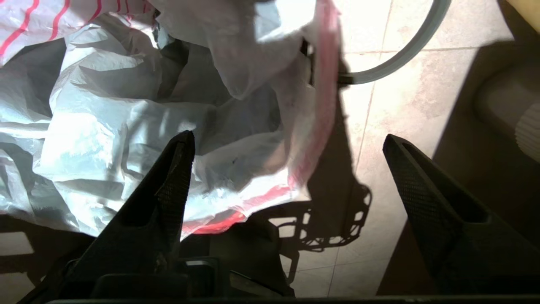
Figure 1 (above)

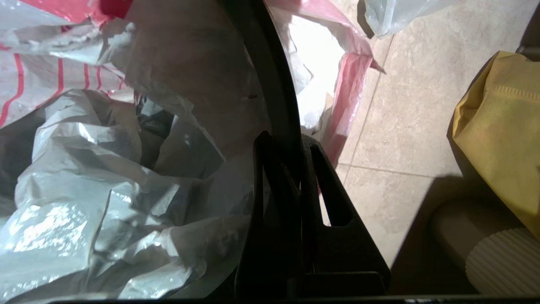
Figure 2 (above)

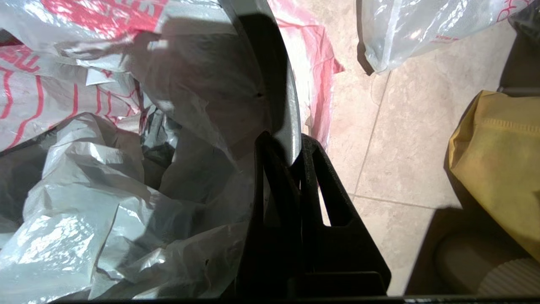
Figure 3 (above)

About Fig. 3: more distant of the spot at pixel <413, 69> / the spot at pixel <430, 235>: The spot at pixel <430, 235>
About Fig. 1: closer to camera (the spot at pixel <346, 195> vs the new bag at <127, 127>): The new bag at <127, 127>
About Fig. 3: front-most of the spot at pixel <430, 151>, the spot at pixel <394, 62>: The spot at pixel <394, 62>
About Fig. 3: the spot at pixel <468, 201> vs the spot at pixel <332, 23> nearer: The spot at pixel <332, 23>
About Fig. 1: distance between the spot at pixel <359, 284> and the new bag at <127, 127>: 85.8 centimetres
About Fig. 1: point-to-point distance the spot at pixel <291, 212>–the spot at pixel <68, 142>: 50.1 centimetres
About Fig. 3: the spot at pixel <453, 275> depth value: 48.4 centimetres
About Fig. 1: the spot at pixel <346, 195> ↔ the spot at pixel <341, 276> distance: 32.7 centimetres
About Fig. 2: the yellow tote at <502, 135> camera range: 38.9 centimetres
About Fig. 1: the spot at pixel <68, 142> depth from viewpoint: 17.8 centimetres
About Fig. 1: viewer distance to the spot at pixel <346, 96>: 47.4 centimetres
